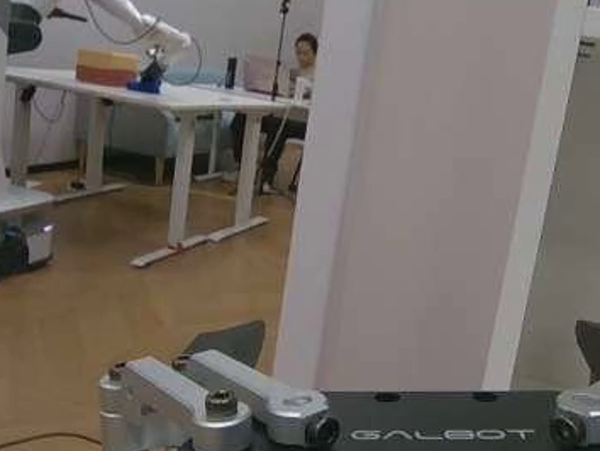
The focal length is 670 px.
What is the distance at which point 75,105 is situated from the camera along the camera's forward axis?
4.451 meters

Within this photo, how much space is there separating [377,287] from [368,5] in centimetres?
30.0

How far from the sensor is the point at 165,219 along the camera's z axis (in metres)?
3.822

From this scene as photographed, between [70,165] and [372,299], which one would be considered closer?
[372,299]

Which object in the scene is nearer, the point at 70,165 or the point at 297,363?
the point at 297,363

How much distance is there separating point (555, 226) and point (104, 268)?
259.2 centimetres

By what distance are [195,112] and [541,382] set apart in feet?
8.476

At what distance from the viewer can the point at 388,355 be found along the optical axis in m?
0.743

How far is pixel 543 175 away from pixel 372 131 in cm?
31.4

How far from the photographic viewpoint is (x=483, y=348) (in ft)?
2.296

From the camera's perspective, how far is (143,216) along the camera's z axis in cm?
383.9

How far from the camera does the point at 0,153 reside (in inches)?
102.06

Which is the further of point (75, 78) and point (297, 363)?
point (75, 78)

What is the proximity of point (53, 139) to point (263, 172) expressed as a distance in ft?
4.365

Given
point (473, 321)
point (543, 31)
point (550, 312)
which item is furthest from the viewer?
point (473, 321)

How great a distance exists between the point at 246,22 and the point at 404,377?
567.2 cm

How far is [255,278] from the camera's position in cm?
309.9

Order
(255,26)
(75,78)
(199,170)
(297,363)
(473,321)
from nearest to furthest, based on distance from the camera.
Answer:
1. (473,321)
2. (297,363)
3. (75,78)
4. (199,170)
5. (255,26)

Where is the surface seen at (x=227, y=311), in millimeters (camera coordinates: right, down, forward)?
(-274, 330, 2690)

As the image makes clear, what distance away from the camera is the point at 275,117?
4595 millimetres

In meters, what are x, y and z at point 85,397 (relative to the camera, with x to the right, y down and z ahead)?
(-0.588, 0.474, 1.974)

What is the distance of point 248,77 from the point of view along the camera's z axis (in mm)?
4598

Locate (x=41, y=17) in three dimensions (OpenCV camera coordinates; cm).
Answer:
(-100.8, -82.0, 270.3)
